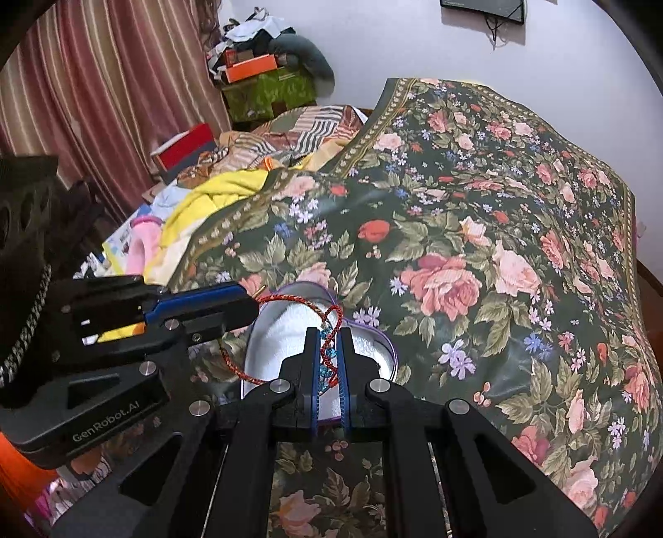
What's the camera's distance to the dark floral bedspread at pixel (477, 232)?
0.202 m from the camera.
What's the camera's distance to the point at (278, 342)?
0.171 m from the camera.
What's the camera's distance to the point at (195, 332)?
0.104 m from the camera.
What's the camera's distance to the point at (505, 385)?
0.130 m from the camera.
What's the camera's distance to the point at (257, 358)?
0.164 m from the camera.
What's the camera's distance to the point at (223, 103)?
1.327 m from the camera.
